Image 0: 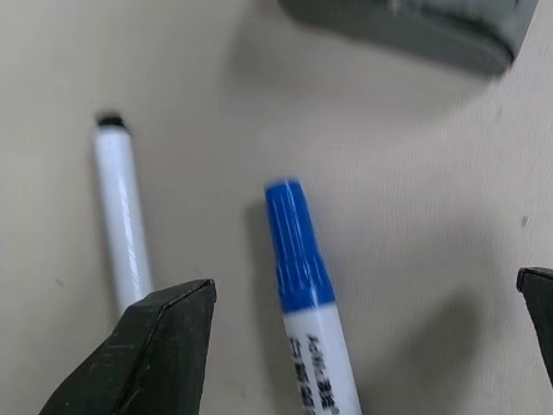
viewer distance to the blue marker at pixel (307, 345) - 11.9 cm
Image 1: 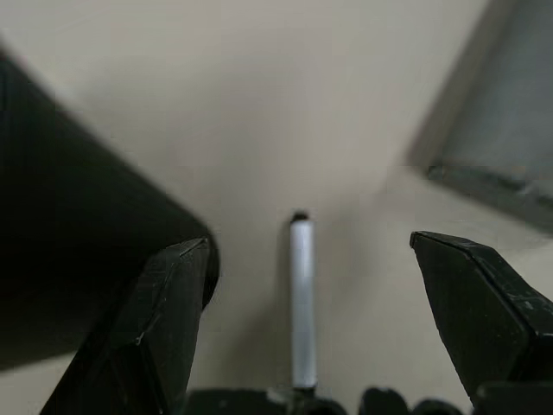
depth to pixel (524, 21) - 14.0 cm
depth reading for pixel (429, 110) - 15.9 cm
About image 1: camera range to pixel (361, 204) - 15.4 cm
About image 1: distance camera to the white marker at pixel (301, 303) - 14.6 cm
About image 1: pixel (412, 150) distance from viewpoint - 15.5 cm
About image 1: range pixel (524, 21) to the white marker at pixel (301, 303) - 15.1 cm
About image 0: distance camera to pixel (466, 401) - 11.7 cm
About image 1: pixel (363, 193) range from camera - 15.5 cm
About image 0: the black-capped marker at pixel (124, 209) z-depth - 14.7 cm
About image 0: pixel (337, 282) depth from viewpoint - 13.1 cm
